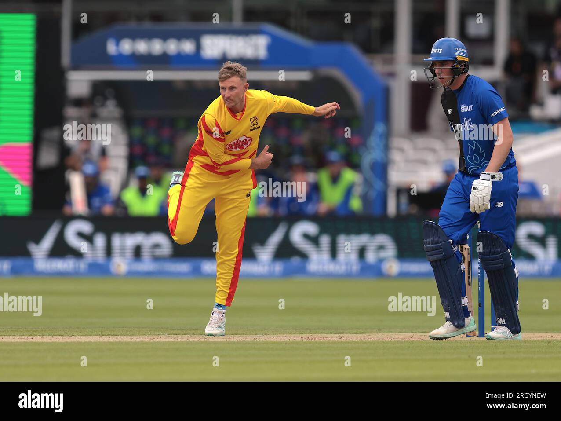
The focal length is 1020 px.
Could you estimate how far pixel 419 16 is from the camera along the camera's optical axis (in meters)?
27.5

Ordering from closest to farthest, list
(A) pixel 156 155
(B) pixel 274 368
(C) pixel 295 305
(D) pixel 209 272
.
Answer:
(B) pixel 274 368 < (C) pixel 295 305 < (D) pixel 209 272 < (A) pixel 156 155

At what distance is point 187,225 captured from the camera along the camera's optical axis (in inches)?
362

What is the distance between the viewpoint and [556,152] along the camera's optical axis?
2360 cm

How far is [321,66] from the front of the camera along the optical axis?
67.7 feet

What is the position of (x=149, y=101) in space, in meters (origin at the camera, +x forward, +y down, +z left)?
(24.55, -2.64, 3.17)

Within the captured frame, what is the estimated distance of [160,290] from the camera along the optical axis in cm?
1460

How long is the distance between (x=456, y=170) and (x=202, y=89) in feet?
25.7

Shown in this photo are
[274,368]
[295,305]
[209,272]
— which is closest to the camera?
[274,368]

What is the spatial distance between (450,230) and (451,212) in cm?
16

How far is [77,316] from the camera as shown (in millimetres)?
11019

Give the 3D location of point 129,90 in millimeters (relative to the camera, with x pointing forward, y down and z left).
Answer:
(24522, -2897, 3645)

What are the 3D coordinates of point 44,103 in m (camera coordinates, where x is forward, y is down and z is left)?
(19.34, -2.04, 4.49)

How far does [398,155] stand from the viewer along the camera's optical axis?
81.6 feet

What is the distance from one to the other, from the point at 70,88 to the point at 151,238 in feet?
30.5

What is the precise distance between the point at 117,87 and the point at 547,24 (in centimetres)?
1223

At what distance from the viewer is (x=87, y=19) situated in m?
26.9

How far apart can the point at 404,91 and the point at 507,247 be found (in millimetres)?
18639

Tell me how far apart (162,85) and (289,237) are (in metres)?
8.51

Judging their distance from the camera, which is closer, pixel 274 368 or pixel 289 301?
pixel 274 368

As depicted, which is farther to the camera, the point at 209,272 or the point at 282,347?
the point at 209,272

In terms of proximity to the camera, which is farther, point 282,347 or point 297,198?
point 297,198

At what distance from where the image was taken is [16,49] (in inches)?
747
